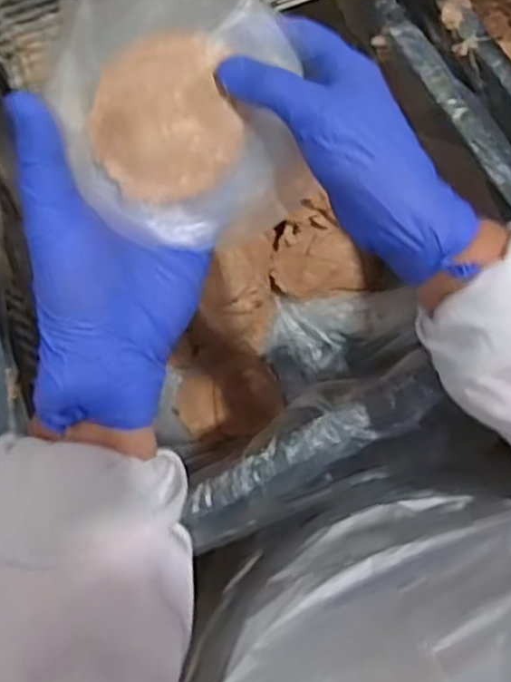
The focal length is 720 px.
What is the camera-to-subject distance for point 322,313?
694 mm

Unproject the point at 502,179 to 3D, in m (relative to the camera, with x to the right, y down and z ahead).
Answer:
(0.164, -0.107, 0.460)

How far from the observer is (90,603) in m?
0.309

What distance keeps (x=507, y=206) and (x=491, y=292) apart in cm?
17.8

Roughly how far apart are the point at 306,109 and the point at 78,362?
14.3 centimetres

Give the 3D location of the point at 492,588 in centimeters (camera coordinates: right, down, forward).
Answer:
(7.8, 7.7, 25.4)

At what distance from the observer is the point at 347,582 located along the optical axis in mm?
329

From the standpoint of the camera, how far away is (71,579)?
30.8 centimetres

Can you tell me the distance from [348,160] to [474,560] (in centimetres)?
16.1

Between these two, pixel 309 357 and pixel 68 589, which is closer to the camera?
pixel 68 589

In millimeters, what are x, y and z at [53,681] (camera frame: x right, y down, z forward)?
(-71, 116, 302)

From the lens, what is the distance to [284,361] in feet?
2.289

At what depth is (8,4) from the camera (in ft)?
1.261

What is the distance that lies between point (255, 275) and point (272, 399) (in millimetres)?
112

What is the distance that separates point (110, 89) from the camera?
0.324 metres

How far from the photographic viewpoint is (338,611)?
30.5cm

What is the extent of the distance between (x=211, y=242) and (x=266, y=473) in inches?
5.94

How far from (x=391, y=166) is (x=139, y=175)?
115mm

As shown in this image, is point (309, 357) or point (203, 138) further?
point (309, 357)

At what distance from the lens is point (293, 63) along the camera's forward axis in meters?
0.326
